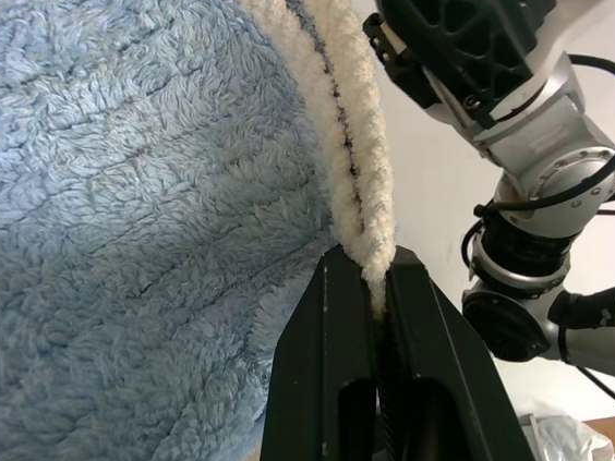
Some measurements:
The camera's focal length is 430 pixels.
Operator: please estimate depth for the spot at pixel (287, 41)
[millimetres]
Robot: about 94 mm
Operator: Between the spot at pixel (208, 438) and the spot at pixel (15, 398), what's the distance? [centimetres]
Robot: about 3.8 cm
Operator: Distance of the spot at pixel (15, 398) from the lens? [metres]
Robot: about 0.083 m
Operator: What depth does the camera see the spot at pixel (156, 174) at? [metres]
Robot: about 0.102 m
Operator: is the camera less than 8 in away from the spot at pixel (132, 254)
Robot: yes
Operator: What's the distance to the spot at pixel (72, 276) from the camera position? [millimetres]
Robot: about 96 mm
